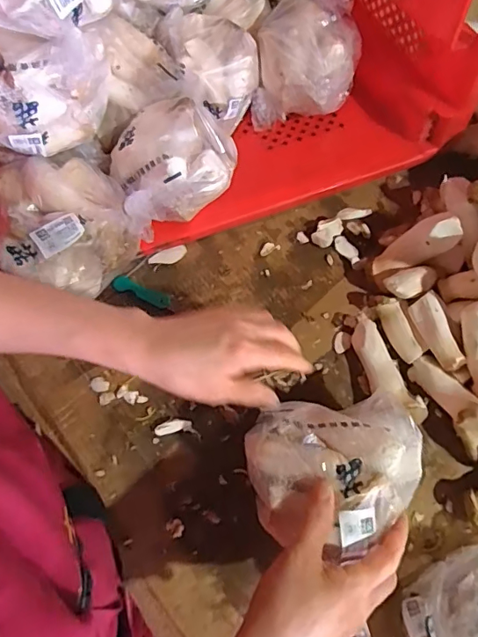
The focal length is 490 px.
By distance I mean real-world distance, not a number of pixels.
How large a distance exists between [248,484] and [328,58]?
482 mm

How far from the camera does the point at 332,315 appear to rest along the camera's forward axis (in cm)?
58.6

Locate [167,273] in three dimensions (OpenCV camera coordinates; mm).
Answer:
(-88, -60, 592)

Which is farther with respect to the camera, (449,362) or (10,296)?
(449,362)

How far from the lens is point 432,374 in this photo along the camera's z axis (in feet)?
1.785

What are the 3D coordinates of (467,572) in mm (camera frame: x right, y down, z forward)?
(209, 224, 501)

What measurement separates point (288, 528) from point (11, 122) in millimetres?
427

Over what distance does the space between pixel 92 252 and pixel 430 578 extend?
0.449 meters

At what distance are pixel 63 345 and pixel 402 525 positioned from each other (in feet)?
0.991

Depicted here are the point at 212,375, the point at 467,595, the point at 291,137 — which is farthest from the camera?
the point at 291,137

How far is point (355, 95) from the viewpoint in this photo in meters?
0.635

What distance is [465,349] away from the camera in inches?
20.62

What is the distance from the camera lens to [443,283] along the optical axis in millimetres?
556

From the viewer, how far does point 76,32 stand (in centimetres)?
40.2

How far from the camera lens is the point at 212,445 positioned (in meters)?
0.542

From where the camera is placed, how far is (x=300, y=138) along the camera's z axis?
0.632m

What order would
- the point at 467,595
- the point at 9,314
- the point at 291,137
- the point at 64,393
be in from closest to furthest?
the point at 9,314
the point at 467,595
the point at 64,393
the point at 291,137

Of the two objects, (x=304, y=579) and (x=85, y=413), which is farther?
(x=85, y=413)

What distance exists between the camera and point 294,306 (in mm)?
589

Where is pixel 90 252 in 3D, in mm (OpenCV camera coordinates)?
(-152, -71, 494)

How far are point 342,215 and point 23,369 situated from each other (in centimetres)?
41.5

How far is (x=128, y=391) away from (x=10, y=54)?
0.353 m
